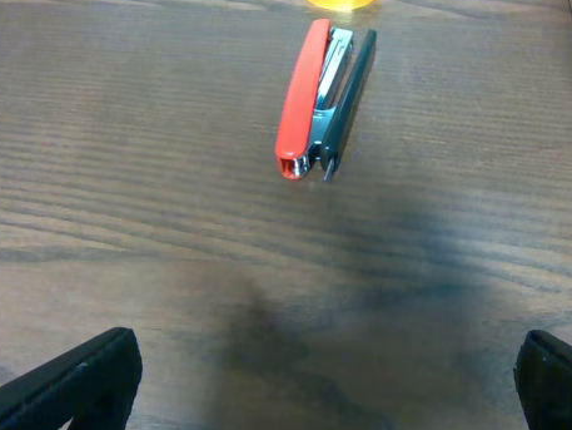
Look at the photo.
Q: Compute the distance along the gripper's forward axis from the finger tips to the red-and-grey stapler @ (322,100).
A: 14cm
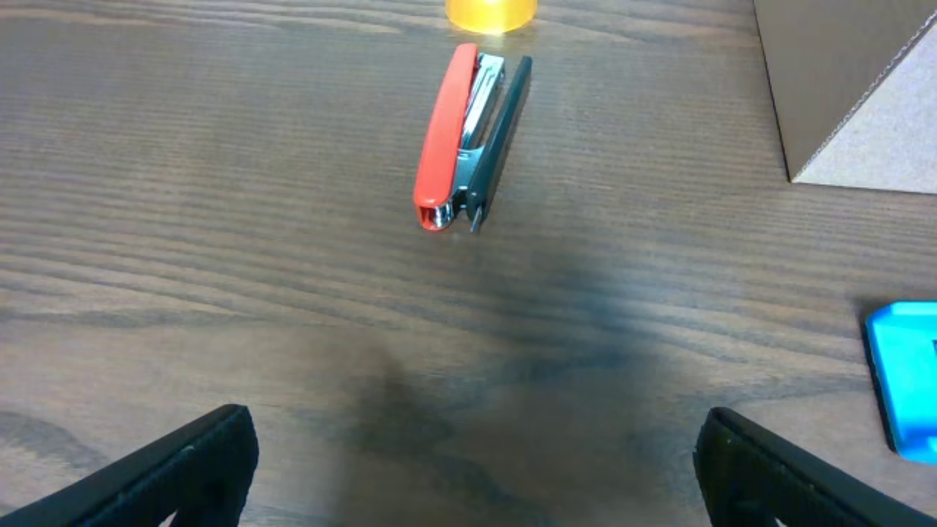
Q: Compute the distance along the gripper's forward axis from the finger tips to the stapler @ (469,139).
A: 14cm
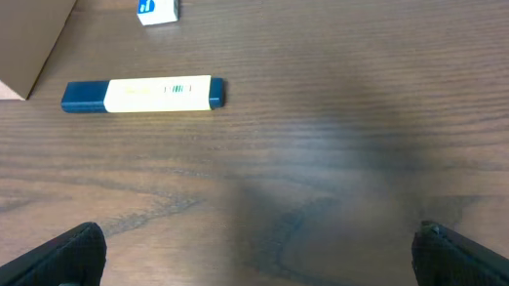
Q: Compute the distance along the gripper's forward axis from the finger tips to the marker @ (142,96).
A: 14cm
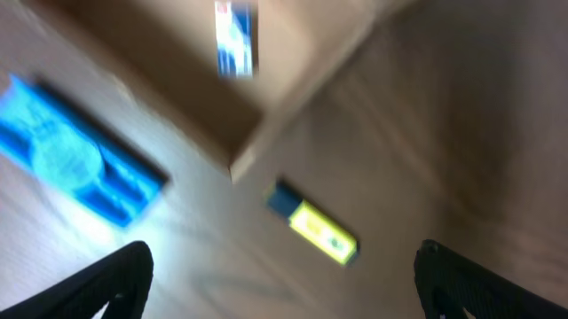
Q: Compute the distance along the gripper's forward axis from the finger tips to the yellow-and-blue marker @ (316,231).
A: 16cm
